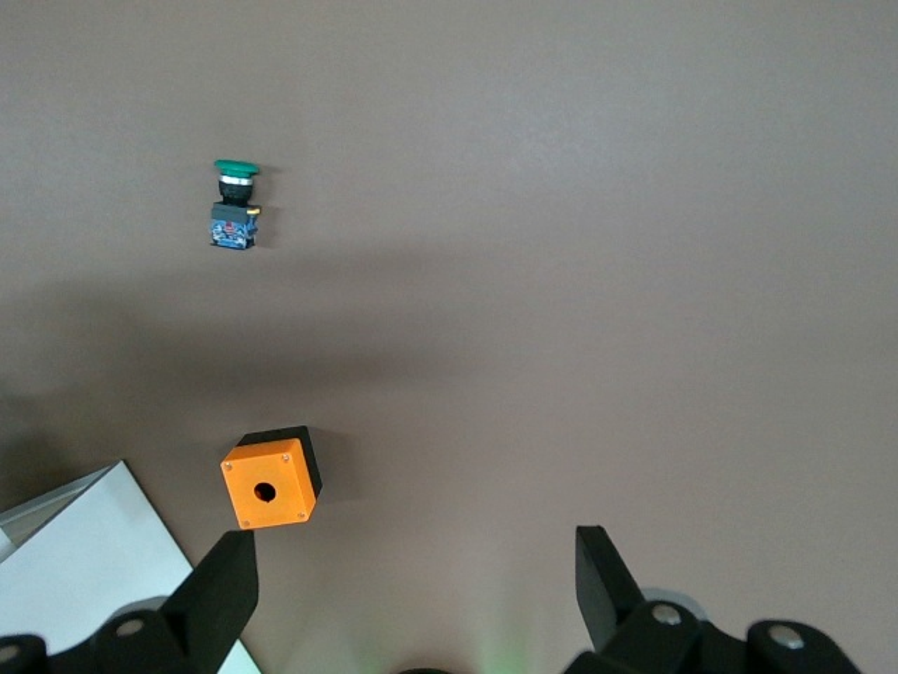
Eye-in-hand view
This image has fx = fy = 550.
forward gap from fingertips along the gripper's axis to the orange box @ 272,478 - 14in.
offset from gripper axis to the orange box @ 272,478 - Left: 6in; down: 5in.
